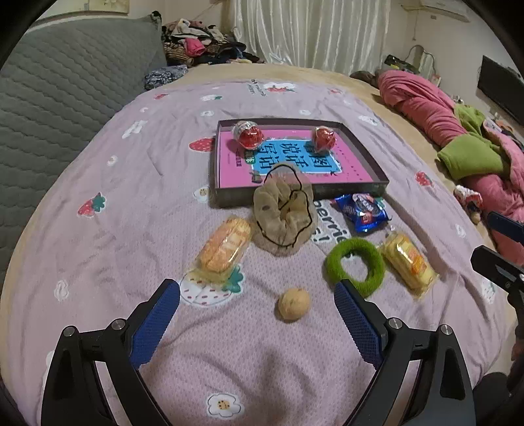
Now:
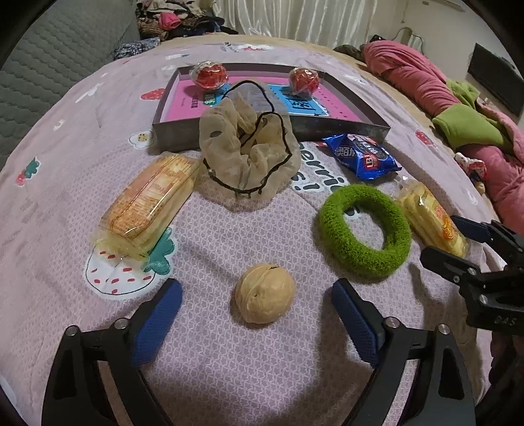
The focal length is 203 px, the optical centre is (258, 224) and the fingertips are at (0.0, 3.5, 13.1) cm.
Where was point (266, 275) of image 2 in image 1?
[296, 294]
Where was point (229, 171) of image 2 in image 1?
[274, 232]
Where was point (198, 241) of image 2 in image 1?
[257, 274]
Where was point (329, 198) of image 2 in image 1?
[334, 248]
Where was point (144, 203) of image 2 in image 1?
[225, 252]
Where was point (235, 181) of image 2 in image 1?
[278, 238]
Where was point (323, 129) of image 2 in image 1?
[336, 188]
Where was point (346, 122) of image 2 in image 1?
[352, 183]
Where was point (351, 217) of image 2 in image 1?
[348, 259]
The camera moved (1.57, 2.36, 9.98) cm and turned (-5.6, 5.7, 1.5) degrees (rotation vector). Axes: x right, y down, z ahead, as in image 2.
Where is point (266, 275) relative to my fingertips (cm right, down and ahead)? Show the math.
Same point in image 1: (296, 294)
Lens distortion: too large to triangulate
Depth: about 10.5 cm
Right of the camera = (x - centre x) * depth / focal length = (266 - 258) * 10.5 / 203 = 0.4 cm
Down from the camera = (y - centre y) * depth / focal length = (275 - 224) * 10.5 / 203 = 2.6 cm
Offset = (right, down, depth) - fingertips = (0.4, 2.6, 10.5) - (0.0, 3.5, 13.1) = (0.4, -0.9, -2.6) cm
Would the fingertips close on that exact spot? maybe
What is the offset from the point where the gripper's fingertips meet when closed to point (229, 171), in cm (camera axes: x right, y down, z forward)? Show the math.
Same point in image 1: (274, 232)
Lens distortion: small
Without the rotation = (274, 232) rotated by (5.6, -5.7, -1.5) degrees = (254, 212)
Shift in y = 212 - 171 = 41 px
Pixels from centre = 212 - 224 = -12 px
Depth = (focal length * move down - pixels from centre * move ahead) / shift = (203 * 2.36 - (-12) * 9.98) / 41 = (479.08 - (-119.76)) / 41 = 598.84 / 41 = 14.6 cm
Right of the camera = (x - centre x) * depth / focal length = (229 - 258) * 14.6 / 203 = -2.1 cm
Down from the camera = (y - centre y) * depth / focal length = (171 - 224) * 14.6 / 203 = -3.8 cm
Offset = (right, down, depth) - fingertips = (-2.1, -3.8, 14.6) - (0.0, 3.5, 13.1) = (-2.1, -7.3, 1.5) cm
Would the fingertips close on that exact spot? no
